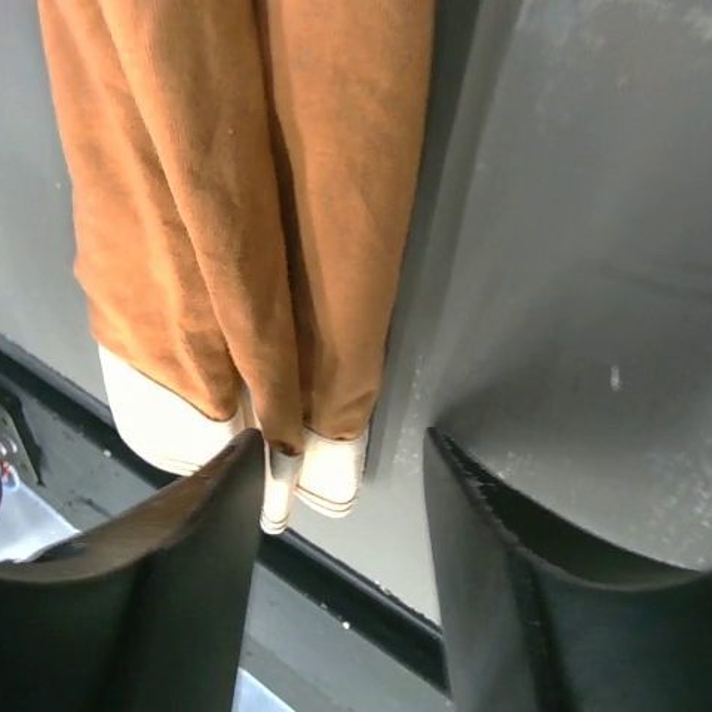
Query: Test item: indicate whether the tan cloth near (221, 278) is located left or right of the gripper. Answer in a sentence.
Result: The tan cloth near (221, 278) lies to the gripper's left.
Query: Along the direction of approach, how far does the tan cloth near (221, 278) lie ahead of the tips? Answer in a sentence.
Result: Along the gripper's pointing direction, the tan cloth near (221, 278) lies ahead of the fingertips by 0.010 m.
